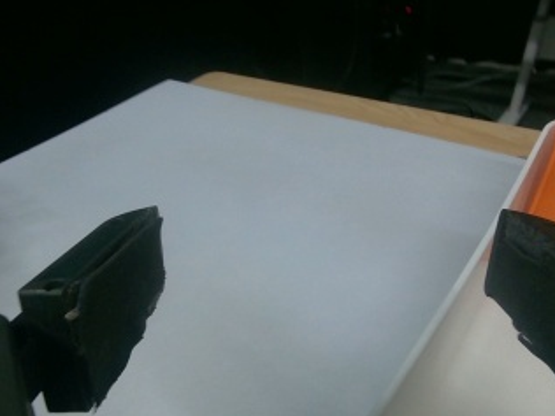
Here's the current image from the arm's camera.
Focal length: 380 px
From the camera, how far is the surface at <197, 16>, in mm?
1403 millimeters.
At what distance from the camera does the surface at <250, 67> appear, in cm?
165.5 centimeters.
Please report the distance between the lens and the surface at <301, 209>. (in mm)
349 millimeters.
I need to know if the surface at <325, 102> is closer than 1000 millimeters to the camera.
Yes.
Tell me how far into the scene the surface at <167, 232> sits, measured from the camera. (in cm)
35.2 centimeters.
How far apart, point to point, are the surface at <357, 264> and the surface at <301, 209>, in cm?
8.1 centimeters.
